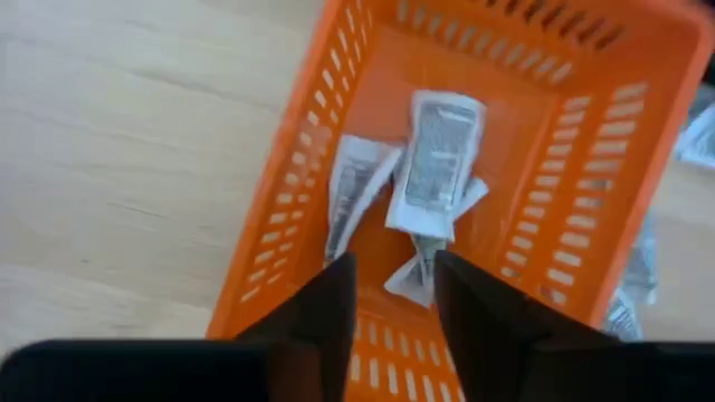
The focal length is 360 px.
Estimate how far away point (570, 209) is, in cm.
13.2
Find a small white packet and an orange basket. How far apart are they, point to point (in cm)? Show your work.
Small white packet: at (448, 113), depth ~ 14.7 cm
Orange basket: at (579, 68), depth ~ 13.9 cm
Gap in the image plane ~ 5.1 cm
Depth gap = 14.7 - 13.9 = 0.8 cm
Distance = sqrt(gap in the image plane**2 + depth gap**2) = sqrt(5.1**2 + 0.8**2) = 5.2 cm
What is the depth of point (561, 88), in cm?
15.1
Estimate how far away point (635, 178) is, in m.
0.112
